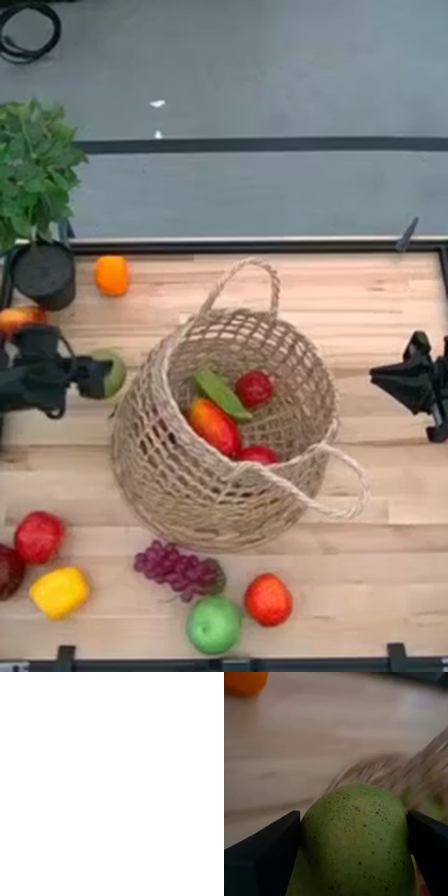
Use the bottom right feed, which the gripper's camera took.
distance from fingertips to the speckled green pear at pixel column 355, row 840?
1.0 inches.
